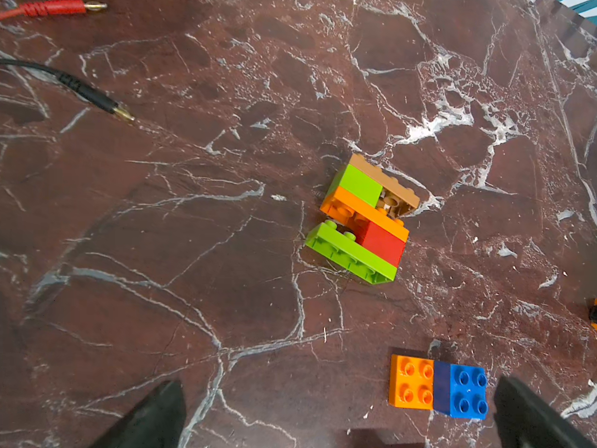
Q: After a 90mm push forward along its pointing axis, is the end effector still shy of the orange oblong brick at (x=344, y=206)?
A: Yes.
Q: How big is the sideways gap from the hand to the orange oblong brick at (x=344, y=206), and which way?
A: Right: 5mm.
Q: what's the side-to-side gap from the fingers to the blue brick at (x=461, y=381)
A: Right: 89mm.
Q: how far forward must the claw go to be level with the blue brick at (x=461, y=381)
A: 91mm.
